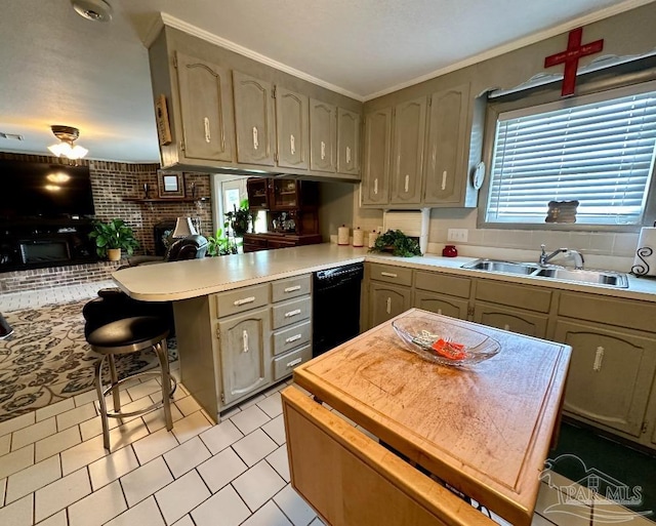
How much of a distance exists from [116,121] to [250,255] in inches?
103

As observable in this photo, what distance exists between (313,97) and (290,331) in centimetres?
202

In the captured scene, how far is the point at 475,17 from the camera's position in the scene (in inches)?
68.8

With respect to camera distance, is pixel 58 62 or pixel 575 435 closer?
pixel 575 435

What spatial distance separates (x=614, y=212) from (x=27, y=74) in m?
4.52

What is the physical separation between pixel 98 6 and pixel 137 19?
22 cm

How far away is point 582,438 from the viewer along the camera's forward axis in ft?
5.73

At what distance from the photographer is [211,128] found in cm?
200

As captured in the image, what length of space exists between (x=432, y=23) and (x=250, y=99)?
1303 millimetres

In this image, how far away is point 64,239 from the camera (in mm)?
5367

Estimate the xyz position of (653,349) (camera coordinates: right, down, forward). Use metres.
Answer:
(1.70, 0.45, 1.53)

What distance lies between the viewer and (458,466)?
611 millimetres

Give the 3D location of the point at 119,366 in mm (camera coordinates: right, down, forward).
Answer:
(-1809, 898, 2527)

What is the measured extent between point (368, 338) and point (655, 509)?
156 cm

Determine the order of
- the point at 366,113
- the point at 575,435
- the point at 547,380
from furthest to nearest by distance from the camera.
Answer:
the point at 366,113, the point at 575,435, the point at 547,380

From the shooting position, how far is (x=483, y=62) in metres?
2.18

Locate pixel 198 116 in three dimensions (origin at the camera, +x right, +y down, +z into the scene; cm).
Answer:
(-86, -97, 193)

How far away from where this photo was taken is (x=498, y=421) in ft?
2.40

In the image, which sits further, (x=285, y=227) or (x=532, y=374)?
(x=285, y=227)

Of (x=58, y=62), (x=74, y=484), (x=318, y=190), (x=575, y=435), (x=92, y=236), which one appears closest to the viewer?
(x=74, y=484)

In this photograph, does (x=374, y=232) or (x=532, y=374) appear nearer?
(x=532, y=374)

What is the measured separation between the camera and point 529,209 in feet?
7.89

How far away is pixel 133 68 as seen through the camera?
2.27 metres
